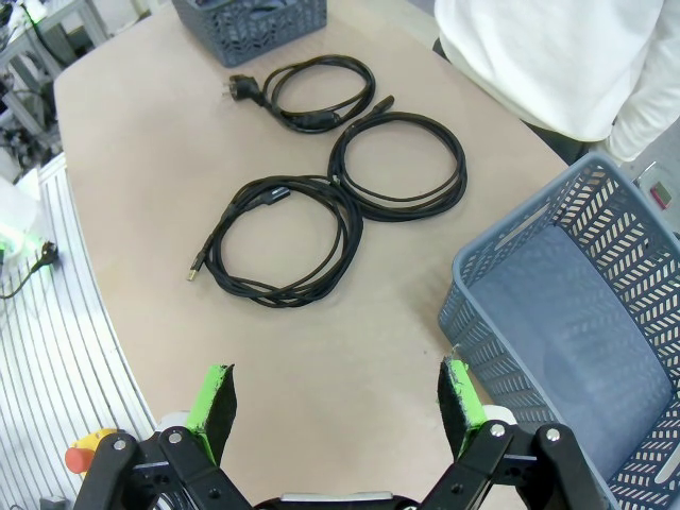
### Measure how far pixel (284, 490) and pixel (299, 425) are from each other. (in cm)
6.9

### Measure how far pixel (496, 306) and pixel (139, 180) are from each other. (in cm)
48.3

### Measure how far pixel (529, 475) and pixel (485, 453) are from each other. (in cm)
2.2

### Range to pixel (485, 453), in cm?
8.7

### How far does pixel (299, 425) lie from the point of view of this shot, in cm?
35.2

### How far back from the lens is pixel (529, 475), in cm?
9.1

